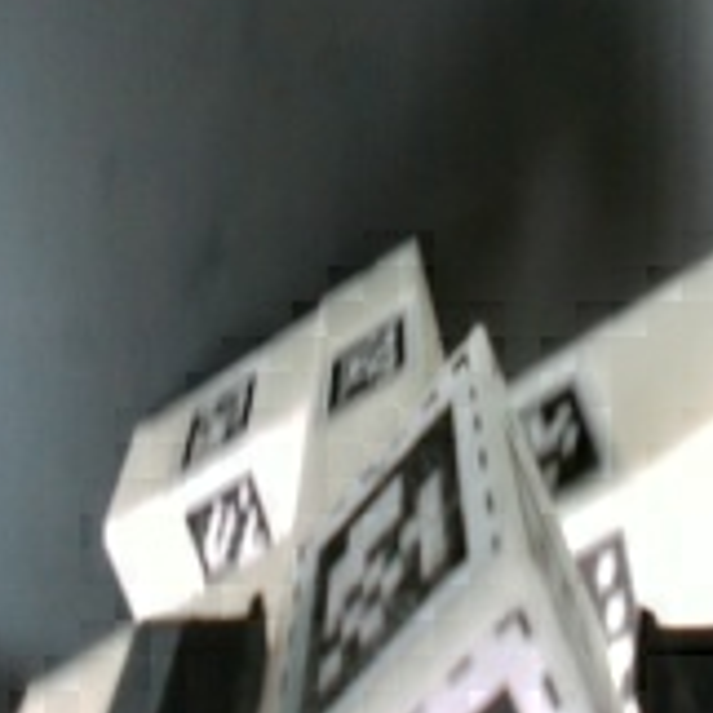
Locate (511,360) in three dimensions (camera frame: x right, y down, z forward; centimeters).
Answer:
(4.7, 0.1, 21.0)

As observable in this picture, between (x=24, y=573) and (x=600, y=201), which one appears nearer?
(x=600, y=201)

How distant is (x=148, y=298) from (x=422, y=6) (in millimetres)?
93

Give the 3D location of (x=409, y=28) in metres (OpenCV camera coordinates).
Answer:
(0.015, -0.051, 0.189)

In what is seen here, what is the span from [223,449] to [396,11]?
81mm

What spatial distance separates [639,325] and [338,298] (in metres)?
0.097

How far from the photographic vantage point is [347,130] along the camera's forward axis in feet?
0.644

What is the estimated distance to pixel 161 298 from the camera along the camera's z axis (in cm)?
21.0

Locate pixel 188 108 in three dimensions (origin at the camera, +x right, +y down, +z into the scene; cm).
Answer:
(-4.7, -3.9, 19.6)

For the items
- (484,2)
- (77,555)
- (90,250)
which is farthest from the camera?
(77,555)

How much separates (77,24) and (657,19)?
158 millimetres

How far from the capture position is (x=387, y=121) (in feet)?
0.640

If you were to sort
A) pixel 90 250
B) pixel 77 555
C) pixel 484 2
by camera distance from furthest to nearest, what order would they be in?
pixel 77 555 → pixel 90 250 → pixel 484 2

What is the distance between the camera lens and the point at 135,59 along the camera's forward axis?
7.63 inches

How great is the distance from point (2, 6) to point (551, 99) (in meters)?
0.149

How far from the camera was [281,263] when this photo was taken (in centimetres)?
20.6

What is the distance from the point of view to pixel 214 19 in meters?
0.191

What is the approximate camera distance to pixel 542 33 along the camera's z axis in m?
0.188

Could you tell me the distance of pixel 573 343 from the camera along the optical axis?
20.8 cm

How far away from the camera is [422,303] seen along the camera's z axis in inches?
7.28
